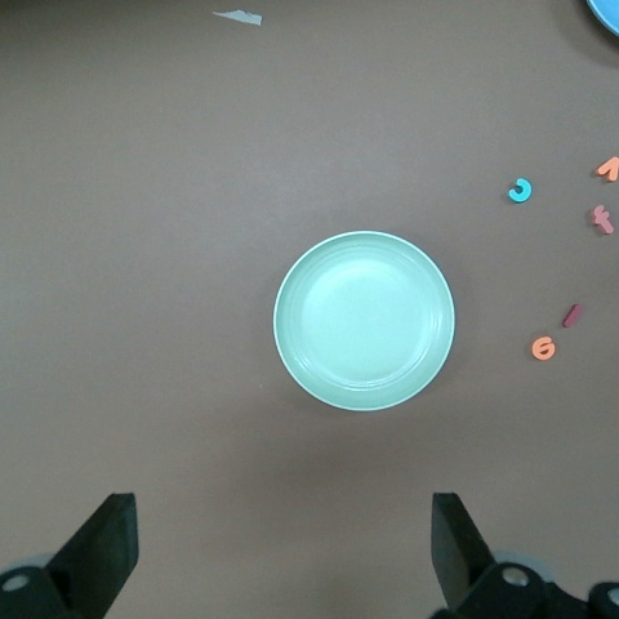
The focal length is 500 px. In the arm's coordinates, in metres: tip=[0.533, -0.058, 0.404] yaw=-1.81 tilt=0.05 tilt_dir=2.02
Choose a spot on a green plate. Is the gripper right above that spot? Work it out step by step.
Green plate: pixel (363, 312)
Going straight down, the gripper lands at: (322, 327)
Offset right in the image ≈ 0.046 m
Offset up in the image ≈ 0.015 m
Image right, in the arm's axes = (cos(yaw), sin(yaw)) = (cos(-1.81), sin(-1.81)) = (-0.237, -0.972)
Image up, in the arm's axes = (-sin(yaw), cos(yaw)) = (0.972, -0.237)
Move = offset right × image right + offset up × image up = 0.046 × (-0.237, -0.972) + 0.015 × (0.972, -0.237) = (0.004, -0.048) m
Goal = tip + move = (0.533, -0.058) + (0.004, -0.048) = (0.537, -0.106) m
Length of the move = √(0.004² + (-0.048)²) = 0.048 m
Lined up (within 0.02 m)? 0.048 ≥ 0.02, so no
